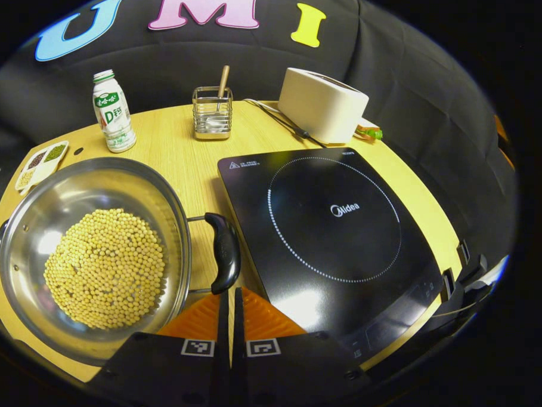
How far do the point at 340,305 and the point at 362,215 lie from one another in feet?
0.42

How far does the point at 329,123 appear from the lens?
359 mm

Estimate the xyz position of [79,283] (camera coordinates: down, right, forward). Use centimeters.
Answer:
(11.4, -22.0, 11.8)

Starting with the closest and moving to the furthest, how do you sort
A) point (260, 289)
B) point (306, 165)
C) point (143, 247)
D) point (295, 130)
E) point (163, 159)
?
point (260, 289) < point (143, 247) < point (306, 165) < point (163, 159) < point (295, 130)

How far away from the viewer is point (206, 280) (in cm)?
18.8

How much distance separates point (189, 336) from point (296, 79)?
1.756 feet

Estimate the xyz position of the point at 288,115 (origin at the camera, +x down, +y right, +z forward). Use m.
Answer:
(-0.264, 0.058, 0.462)

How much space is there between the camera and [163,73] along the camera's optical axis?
0.39 meters

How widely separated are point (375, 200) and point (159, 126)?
1.552 feet

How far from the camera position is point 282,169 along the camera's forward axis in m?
0.25

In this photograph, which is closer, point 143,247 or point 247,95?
point 143,247

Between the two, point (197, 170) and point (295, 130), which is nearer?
point (197, 170)

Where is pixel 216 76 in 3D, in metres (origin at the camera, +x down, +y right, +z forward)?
(-0.498, -0.157, 0.501)

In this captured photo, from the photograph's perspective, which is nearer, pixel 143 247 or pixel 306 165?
pixel 143 247

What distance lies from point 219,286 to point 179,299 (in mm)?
35

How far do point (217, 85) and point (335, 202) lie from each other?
613 millimetres

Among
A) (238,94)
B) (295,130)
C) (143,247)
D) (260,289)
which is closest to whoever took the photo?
(260,289)

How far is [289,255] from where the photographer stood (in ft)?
0.58

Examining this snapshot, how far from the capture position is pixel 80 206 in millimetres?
167

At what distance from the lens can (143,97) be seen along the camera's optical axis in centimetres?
41.9

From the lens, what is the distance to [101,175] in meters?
0.17

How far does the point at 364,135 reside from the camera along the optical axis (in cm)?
46.6

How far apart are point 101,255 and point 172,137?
0.30m
